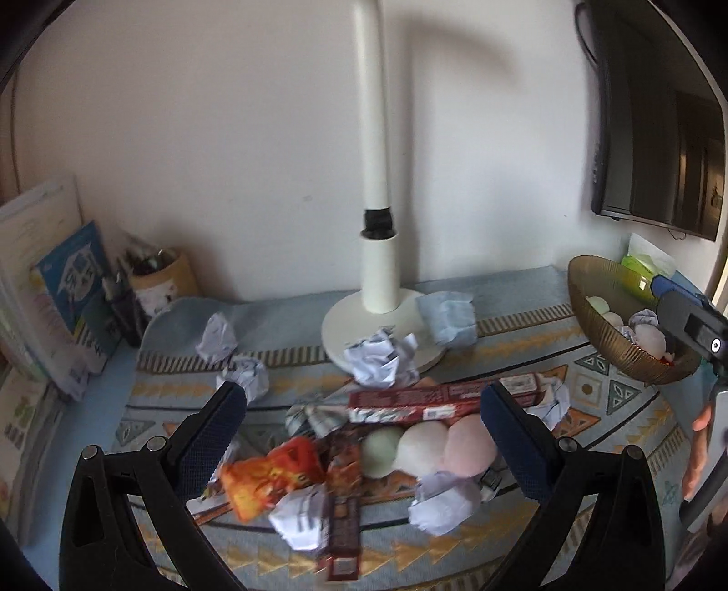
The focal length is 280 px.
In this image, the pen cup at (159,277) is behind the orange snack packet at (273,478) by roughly 0.123 metres.
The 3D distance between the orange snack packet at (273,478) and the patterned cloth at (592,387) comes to 0.357 metres.
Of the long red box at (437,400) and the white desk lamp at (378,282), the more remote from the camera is the white desk lamp.
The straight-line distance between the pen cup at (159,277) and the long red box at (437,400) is 0.360 metres.
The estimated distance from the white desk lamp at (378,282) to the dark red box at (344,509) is 0.259 metres.
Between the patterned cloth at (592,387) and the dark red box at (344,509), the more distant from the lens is the patterned cloth.
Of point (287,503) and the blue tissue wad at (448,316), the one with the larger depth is the blue tissue wad at (448,316).
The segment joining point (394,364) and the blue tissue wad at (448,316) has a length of 0.091 metres.
